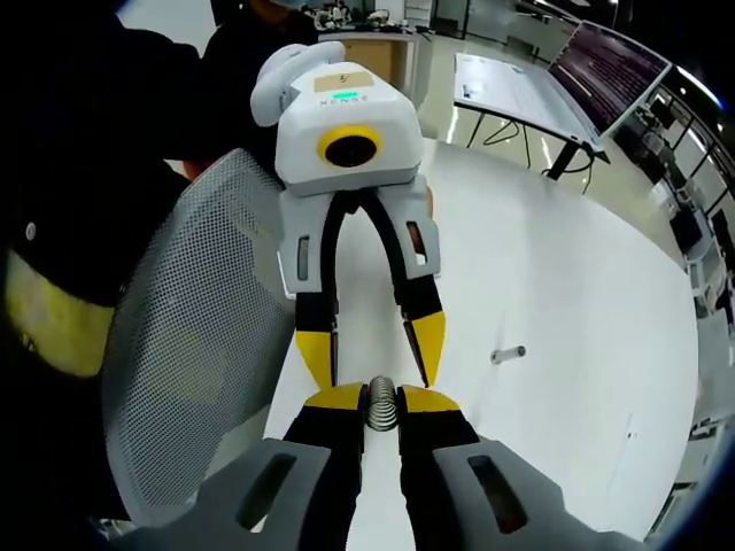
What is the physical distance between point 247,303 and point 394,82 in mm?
2042

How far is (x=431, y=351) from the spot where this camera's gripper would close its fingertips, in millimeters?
35

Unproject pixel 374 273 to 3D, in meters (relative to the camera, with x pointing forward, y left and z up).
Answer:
(0.294, 0.003, 0.008)

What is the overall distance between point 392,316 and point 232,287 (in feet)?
0.58

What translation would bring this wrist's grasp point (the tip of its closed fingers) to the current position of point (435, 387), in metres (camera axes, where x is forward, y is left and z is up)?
(0.115, -0.059, -0.054)

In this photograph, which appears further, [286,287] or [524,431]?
[524,431]

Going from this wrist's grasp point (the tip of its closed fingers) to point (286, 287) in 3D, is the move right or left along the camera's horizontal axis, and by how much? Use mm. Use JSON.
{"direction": "left", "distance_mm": 56}

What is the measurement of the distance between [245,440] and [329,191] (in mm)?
299

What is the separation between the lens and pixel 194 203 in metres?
0.16

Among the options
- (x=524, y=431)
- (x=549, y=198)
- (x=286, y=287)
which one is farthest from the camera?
(x=549, y=198)

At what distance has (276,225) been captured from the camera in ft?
0.80

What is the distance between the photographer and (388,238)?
0.466 ft

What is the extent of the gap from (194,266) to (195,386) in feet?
0.40

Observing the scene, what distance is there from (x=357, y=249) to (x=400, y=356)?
5.58 inches

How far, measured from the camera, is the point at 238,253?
0.21 m

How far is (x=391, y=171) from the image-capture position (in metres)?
0.12

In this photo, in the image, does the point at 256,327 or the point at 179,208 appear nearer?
the point at 179,208

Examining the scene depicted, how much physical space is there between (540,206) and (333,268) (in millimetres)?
393

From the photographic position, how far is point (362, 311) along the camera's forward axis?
27.6 cm

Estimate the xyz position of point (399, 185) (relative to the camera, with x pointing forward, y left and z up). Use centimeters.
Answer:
(13.9, -1.3, 5.8)

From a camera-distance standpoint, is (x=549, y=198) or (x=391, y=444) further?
(x=549, y=198)

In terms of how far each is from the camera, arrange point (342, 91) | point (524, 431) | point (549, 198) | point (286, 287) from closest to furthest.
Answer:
1. point (342, 91)
2. point (286, 287)
3. point (524, 431)
4. point (549, 198)

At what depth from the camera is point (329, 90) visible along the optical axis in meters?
0.07

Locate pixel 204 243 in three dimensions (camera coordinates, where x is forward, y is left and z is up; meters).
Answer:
(0.182, 0.160, 0.034)

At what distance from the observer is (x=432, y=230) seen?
0.457 ft

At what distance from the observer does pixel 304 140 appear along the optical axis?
0.277 ft

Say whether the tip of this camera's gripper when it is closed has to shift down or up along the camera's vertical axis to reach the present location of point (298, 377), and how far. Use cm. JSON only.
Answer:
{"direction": "down", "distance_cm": 4.6}
